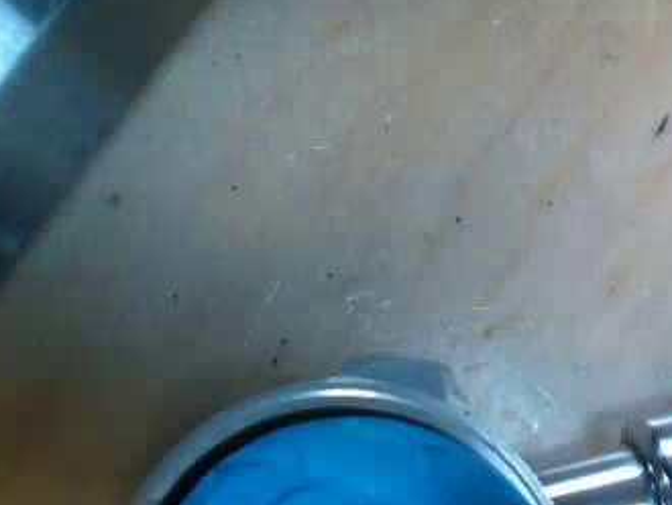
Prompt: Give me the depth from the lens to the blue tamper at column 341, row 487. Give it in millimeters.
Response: 131 millimeters

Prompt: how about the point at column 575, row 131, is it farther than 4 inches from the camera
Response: yes

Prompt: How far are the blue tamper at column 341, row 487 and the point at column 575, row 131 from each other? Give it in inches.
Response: 3.6 inches

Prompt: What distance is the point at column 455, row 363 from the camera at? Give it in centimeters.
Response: 19.4 centimeters

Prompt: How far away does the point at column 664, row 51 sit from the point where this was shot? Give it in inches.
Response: 8.1 inches

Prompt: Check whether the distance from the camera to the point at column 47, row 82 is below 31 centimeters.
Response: yes

